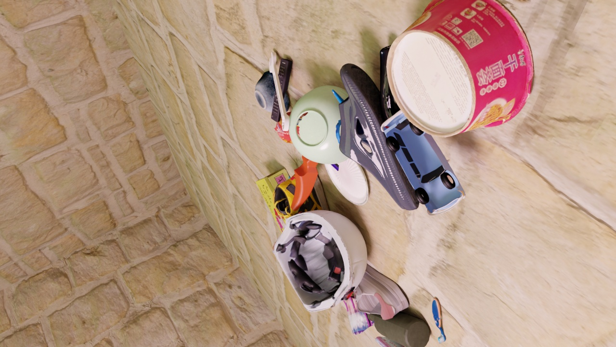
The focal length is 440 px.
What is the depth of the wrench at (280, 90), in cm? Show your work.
Opposite edges: (271, 51), (286, 131)
True size across the view ≈ 16.7 cm
Size in pixels = sqrt((286 - 271)^2 + (131 - 51)^2) = 81 px
Depth = focal length * true size / size in pixels = 440 * 16.7 / 81 = 90.7 cm
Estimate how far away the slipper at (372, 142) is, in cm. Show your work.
Opposite edges: (351, 63), (402, 209)
True size across the view ≈ 25.2 cm
Size in pixels = sqrt((402 - 351)^2 + (209 - 63)^2) = 155 px
Depth = focal length * true size / size in pixels = 440 * 25.2 / 155 = 71.5 cm
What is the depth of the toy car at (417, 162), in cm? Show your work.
Opposite edges: (395, 113), (449, 209)
True size across the view ≈ 15.3 cm
Size in pixels = sqrt((449 - 395)^2 + (209 - 113)^2) = 110 px
Depth = focal length * true size / size in pixels = 440 * 15.3 / 110 = 61.2 cm
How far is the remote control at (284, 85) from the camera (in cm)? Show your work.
Opposite edges: (288, 59), (278, 122)
True size across the view ≈ 14.1 cm
Size in pixels = sqrt((288 - 278)^2 + (122 - 59)^2) = 64 px
Depth = focal length * true size / size in pixels = 440 * 14.1 / 64 = 96.9 cm
